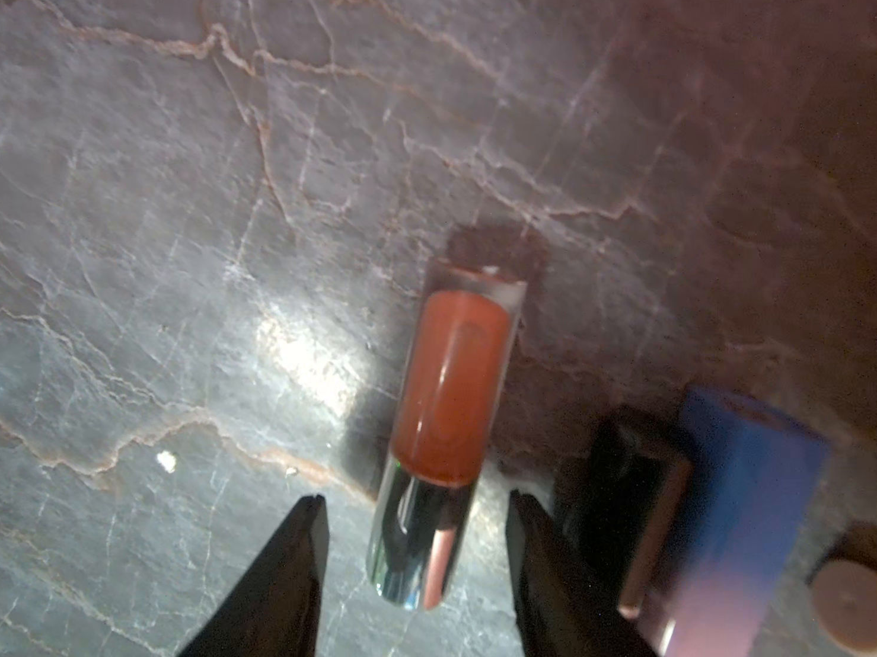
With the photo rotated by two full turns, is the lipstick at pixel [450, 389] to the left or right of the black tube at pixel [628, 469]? left
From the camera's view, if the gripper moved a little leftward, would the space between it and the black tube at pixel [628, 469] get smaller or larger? larger
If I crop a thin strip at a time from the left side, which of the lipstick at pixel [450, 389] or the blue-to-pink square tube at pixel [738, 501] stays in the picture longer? the blue-to-pink square tube
